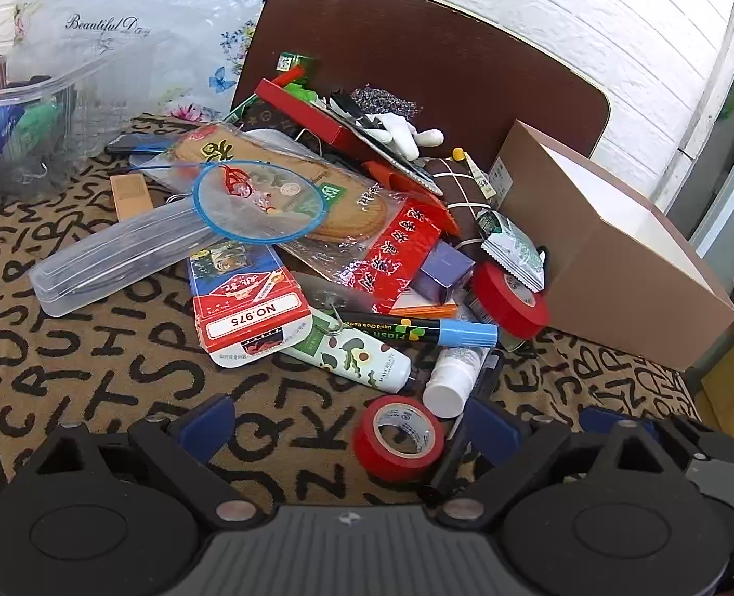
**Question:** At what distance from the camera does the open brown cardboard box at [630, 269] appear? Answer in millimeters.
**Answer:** Approximately 287 millimeters

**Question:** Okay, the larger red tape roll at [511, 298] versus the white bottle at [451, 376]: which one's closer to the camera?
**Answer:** The white bottle

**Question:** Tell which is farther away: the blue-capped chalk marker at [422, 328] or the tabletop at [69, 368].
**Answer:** The blue-capped chalk marker

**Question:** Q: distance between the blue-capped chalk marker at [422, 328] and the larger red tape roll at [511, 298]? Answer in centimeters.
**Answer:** Approximately 8.0 centimeters

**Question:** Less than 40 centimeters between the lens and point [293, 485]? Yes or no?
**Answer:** Yes

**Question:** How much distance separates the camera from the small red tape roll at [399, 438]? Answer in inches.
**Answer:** Approximately 8.5 inches

